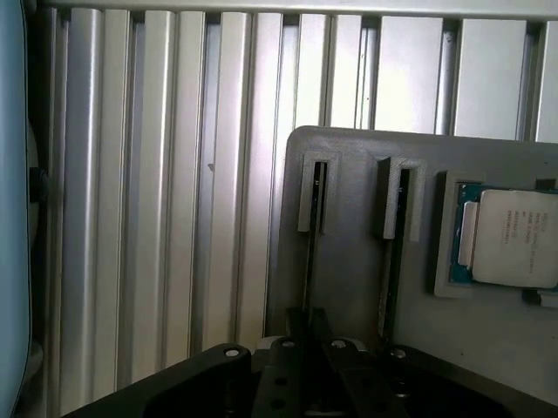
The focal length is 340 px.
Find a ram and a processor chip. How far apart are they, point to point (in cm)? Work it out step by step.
Ram: pixel (311, 266), depth ~ 16.8 cm
Processor chip: pixel (515, 238), depth ~ 15.2 cm
Gap in the image plane ~ 9.1 cm
Depth gap = 16.8 - 15.2 = 1.6 cm
Straight-line distance = sqrt(gap in the image plane**2 + depth gap**2) = sqrt(9.1**2 + 1.6**2) = 9.2 cm
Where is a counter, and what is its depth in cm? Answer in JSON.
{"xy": [174, 191], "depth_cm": 18.0}
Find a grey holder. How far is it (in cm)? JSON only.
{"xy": [349, 287], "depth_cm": 17.1}
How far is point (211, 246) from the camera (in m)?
0.179
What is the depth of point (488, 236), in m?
0.153
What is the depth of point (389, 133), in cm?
16.8
